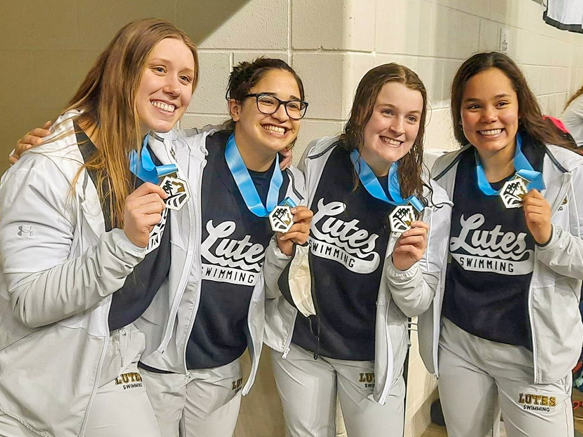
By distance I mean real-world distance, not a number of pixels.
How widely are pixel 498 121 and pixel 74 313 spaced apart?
52.6 inches

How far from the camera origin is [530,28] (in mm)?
4977

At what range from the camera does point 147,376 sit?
73.0 inches

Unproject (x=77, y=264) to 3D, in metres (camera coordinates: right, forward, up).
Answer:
(-0.51, 1.47, -0.11)

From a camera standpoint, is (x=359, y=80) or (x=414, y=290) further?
(x=359, y=80)

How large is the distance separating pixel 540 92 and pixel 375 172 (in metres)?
4.80

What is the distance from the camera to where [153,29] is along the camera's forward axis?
1630 mm

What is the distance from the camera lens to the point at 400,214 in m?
1.77

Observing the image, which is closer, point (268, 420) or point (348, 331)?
point (348, 331)

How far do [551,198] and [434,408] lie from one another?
1881 mm

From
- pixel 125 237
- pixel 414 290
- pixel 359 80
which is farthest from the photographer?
pixel 359 80

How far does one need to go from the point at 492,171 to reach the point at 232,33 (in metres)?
1.17

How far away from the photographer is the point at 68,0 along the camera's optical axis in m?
2.73

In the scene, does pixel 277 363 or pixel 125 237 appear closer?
pixel 125 237

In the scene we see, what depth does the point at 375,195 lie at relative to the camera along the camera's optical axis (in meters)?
1.84

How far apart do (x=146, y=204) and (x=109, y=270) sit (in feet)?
0.59

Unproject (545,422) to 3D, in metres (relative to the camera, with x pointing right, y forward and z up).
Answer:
(0.79, 1.88, -0.64)

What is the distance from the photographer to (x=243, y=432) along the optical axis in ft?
8.89

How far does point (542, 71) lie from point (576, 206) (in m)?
4.61

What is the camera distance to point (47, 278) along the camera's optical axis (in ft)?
4.79

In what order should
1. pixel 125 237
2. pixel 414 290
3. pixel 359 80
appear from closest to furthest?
pixel 125 237 → pixel 414 290 → pixel 359 80

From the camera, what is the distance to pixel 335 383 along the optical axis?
2.02 metres

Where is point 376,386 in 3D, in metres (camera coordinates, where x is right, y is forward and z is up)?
(0.27, 1.91, -0.53)
